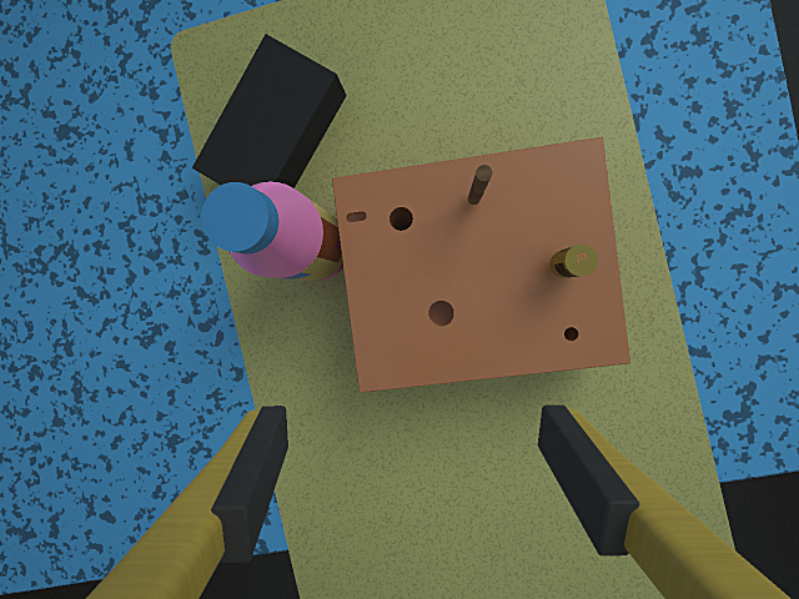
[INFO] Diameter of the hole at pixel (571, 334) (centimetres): 0.8
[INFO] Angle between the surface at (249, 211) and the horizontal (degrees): 0
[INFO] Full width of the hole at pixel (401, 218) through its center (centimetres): 1.4
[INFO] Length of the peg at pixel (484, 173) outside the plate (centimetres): 5.6
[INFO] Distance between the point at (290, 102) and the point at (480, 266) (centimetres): 16.3
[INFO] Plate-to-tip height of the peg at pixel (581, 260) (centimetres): 3.1
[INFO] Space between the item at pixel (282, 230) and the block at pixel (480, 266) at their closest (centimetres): 0.4
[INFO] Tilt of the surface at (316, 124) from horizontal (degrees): 89
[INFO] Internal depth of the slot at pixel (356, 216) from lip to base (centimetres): 0.5
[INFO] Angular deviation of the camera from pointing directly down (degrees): 5
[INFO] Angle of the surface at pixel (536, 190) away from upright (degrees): 90
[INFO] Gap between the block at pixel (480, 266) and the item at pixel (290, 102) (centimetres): 4.0
